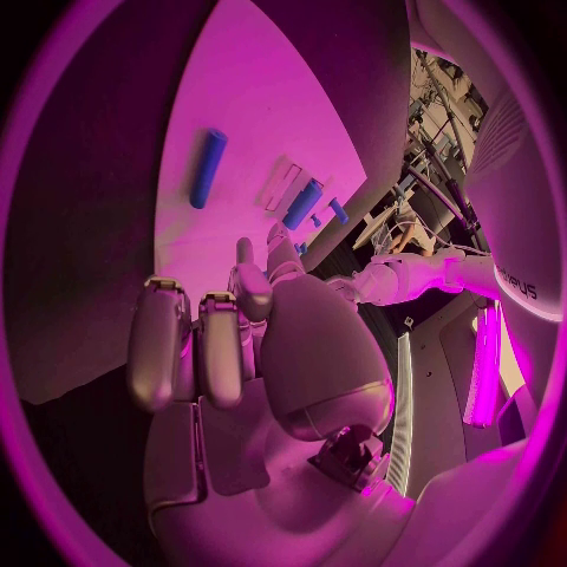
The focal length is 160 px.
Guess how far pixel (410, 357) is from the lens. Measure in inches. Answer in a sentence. Relative to the camera, pixel (410, 357) sits at a depth of 80.8 in.
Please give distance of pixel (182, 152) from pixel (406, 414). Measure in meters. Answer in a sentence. The direct distance between pixel (182, 152) and pixel (406, 414) works out to 2.603 m.
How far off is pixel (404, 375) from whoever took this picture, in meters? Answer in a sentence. Pixel (404, 375) lies at roughly 1.921 m from the camera.
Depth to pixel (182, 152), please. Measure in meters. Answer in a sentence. The distance between the lens and pixel (182, 152) is 0.083 m.
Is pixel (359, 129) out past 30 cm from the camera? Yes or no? no
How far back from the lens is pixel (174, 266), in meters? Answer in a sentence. Pixel (174, 266) appears at a camera distance of 0.164 m.
